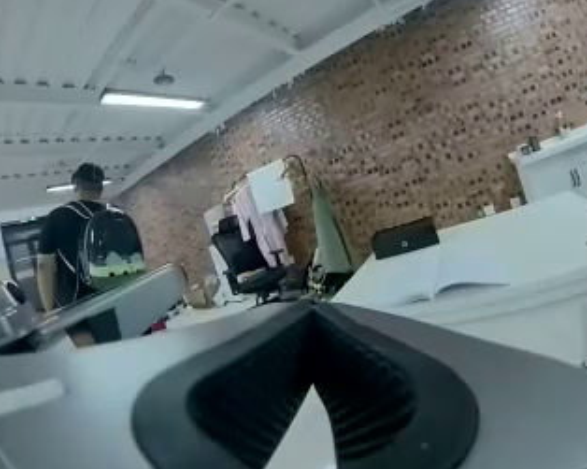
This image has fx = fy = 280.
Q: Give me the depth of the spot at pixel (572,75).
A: roughly 1.42 meters
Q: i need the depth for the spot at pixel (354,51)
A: roughly 2.35 meters
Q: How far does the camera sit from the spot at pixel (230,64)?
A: roughly 2.84 meters
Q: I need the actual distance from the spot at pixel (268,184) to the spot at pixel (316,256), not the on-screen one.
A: roughly 0.89 meters
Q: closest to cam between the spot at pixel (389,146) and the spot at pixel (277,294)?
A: the spot at pixel (389,146)
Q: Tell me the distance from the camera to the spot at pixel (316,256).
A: roughly 2.77 meters
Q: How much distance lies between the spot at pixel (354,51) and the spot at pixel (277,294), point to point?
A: roughly 2.74 meters
